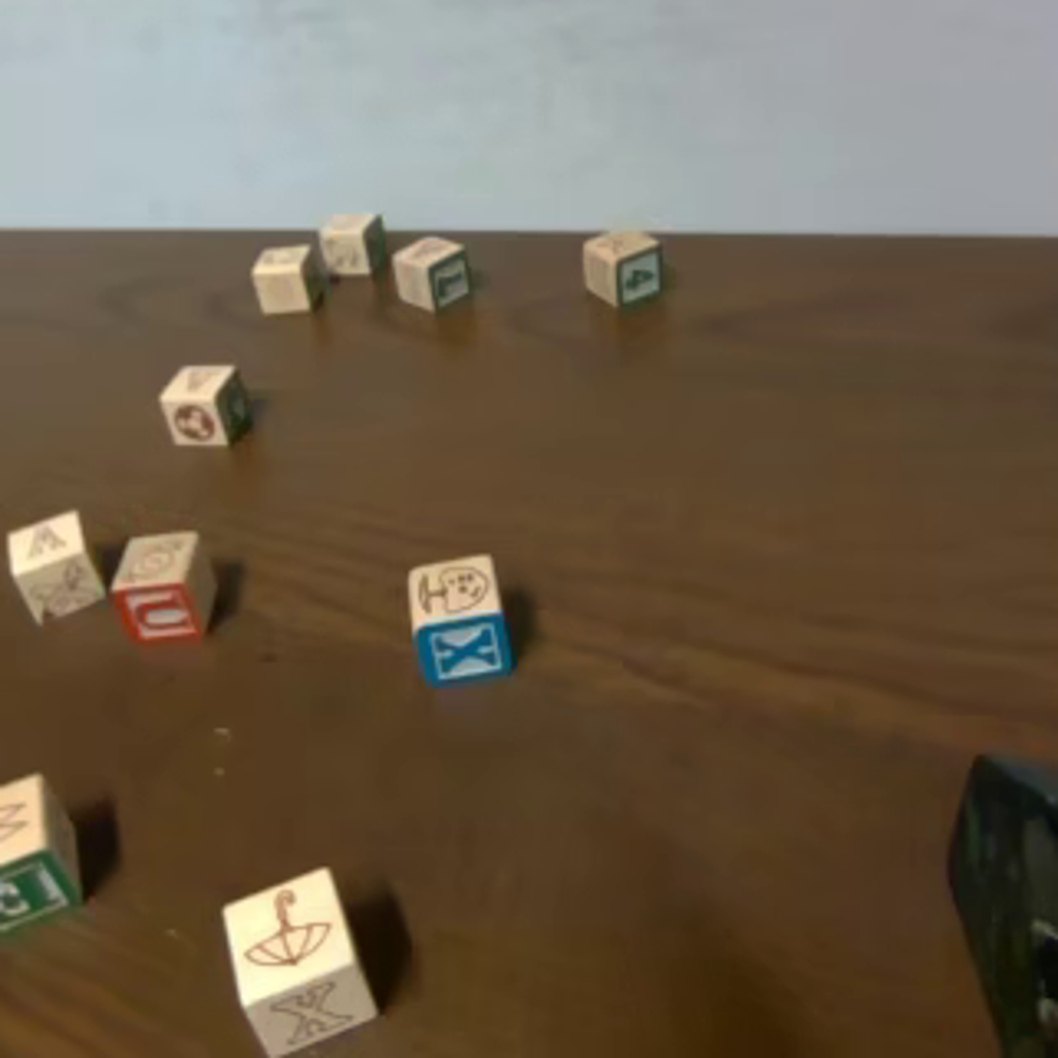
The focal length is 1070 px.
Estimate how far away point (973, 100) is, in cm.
50.9
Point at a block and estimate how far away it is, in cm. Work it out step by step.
Position in the image: (304, 993)
Opposite edges: (237, 983), (350, 946)
Apparent size = sqrt((350 - 237)**2 + (983 - 946)**2) = 119 px
Actual size ~ 2.9 cm
Distance = focal length * actual size / apparent size = 1070 * 2.9 / 119 = 26.1 cm
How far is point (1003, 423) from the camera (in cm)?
42.5
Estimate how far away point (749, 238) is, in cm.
59.3
